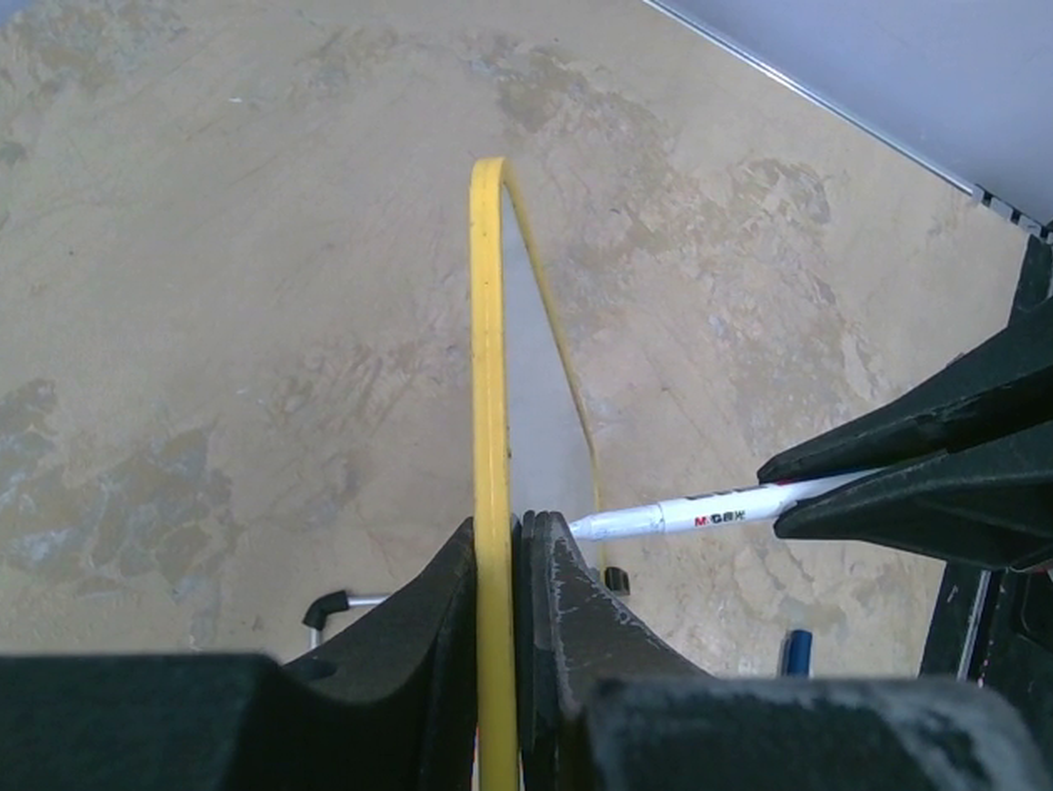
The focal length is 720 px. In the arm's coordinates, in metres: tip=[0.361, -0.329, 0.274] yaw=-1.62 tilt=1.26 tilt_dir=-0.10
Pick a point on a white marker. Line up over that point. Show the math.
White marker: pixel (757, 502)
Spot straight below the gripper: (515, 525)
Gap right in the picture ≈ 0.076 m
Gap up in the picture ≈ 0.022 m
Picture right, in the arm's axes = (cos(yaw), sin(yaw)) = (cos(-1.62), sin(-1.62)) = (-0.049, -0.999)
Picture up, in the arm's axes = (-sin(yaw), cos(yaw)) = (0.999, -0.049)
Move = gap right * picture right + gap up * picture up = 0.076 * (-0.049, -0.999) + 0.022 * (0.999, -0.049) = (0.018, -0.077) m
New position = tip + move = (0.361, -0.329) + (0.018, -0.077) = (0.379, -0.406) m
Length of the move = sqrt(0.018^2 + (-0.077)^2) = 0.079 m
Already lined up (within 0.02 m)? 0.079 >= 0.02, so no
